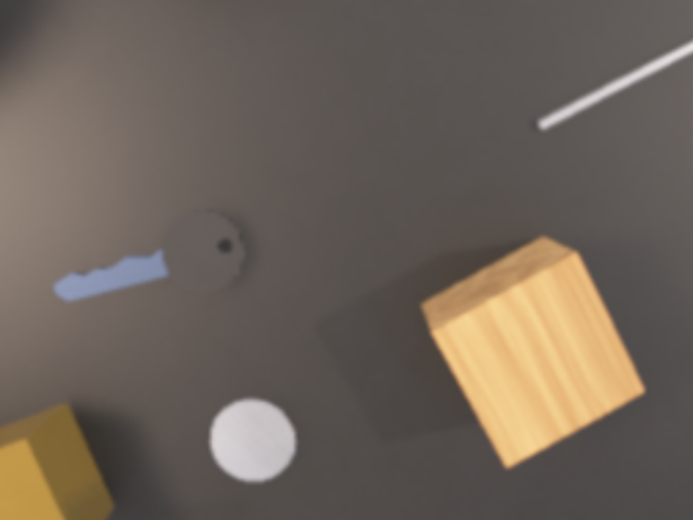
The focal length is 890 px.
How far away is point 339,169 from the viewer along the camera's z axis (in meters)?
0.24

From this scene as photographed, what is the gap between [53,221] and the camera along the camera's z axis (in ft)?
0.78

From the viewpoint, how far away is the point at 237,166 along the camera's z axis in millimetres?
236

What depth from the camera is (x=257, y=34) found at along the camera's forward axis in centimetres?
23.2
